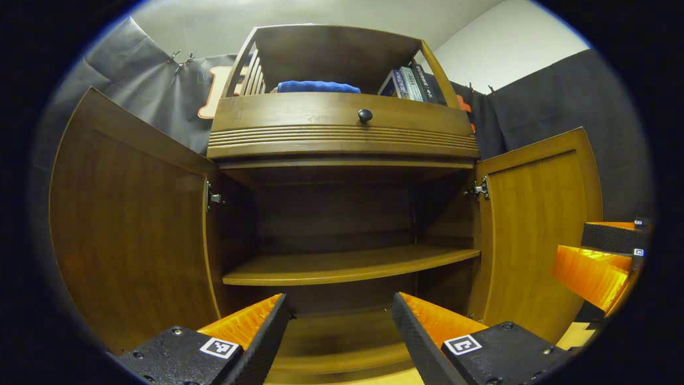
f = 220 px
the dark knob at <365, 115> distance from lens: 32.9 cm.
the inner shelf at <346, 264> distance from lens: 40.2 cm.
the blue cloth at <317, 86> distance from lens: 36.6 cm.
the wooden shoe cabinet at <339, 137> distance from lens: 32.7 cm.
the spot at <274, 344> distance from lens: 9.1 cm.
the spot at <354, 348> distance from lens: 39.2 cm.
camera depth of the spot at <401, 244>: 65.3 cm.
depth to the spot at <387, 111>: 35.7 cm.
